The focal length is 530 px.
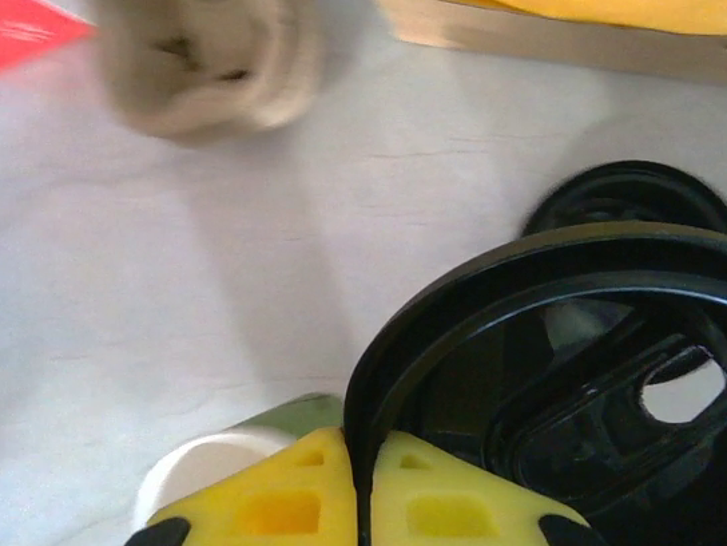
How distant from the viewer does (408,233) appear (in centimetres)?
28.2

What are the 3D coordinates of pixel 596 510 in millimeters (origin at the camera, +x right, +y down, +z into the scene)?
(48, 49, 109)

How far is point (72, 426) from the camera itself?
356mm

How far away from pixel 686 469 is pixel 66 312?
0.364 meters

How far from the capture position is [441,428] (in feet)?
0.345

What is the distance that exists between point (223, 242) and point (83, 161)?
11.9cm

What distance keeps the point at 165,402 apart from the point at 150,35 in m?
0.216

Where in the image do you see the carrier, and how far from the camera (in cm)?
(209, 42), 27.6 cm

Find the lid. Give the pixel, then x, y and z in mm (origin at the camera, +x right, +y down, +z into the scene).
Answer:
(575, 343), at (41, 13, 102)

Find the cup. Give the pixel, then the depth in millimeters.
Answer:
(221, 463), 204 millimeters

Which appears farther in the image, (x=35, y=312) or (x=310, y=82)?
(x=35, y=312)

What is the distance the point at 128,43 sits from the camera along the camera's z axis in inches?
9.99

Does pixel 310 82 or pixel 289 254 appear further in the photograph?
pixel 289 254

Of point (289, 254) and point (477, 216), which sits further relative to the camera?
point (289, 254)

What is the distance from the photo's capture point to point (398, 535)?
0.060 metres

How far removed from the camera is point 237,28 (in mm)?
269

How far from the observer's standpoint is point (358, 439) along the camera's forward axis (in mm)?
85

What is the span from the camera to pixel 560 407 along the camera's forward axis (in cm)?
10.5

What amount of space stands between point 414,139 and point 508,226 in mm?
67

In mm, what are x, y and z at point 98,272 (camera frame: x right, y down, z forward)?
(-175, -1, 343)
